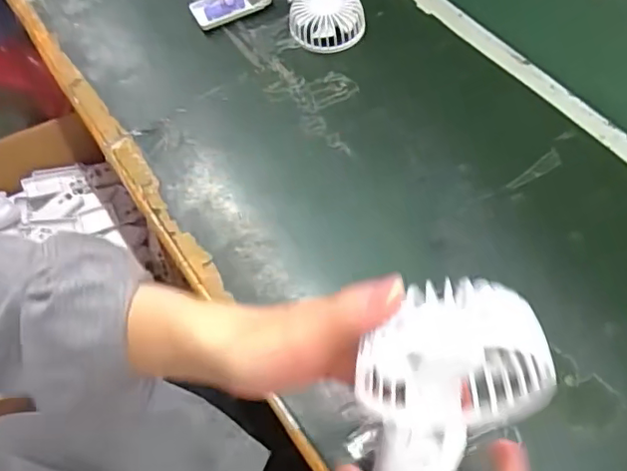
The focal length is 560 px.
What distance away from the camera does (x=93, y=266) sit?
355 millimetres

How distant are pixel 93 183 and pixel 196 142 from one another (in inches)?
15.66

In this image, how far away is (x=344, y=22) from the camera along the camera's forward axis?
625 mm

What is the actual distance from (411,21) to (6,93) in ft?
2.975

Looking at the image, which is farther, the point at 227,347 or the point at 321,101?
the point at 321,101

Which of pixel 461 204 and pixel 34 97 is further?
pixel 34 97

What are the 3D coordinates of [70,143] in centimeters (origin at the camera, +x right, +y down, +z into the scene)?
(-37.6, -14.5, 91.0)

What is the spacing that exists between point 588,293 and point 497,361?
0.247 meters

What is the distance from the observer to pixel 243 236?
1.801 feet

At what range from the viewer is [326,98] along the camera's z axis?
608 millimetres

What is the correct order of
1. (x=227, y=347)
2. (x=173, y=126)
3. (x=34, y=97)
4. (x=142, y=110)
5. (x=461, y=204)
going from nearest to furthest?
1. (x=227, y=347)
2. (x=461, y=204)
3. (x=173, y=126)
4. (x=142, y=110)
5. (x=34, y=97)

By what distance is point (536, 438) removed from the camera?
0.423 metres

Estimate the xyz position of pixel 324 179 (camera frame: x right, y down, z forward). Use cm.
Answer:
(1.1, -5.7, 56.3)

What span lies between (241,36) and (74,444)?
453 millimetres

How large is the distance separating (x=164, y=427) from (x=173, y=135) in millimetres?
291

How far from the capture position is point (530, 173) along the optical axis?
53.8cm

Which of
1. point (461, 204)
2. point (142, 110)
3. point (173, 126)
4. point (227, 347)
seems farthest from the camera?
point (142, 110)

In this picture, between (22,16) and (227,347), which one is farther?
(22,16)

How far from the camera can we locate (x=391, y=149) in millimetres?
570

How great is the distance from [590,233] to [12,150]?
841 millimetres

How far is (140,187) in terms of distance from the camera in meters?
0.579

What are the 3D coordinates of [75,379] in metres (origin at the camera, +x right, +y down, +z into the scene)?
(-0.136, 0.082, 0.346)

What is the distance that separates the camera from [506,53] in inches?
24.42
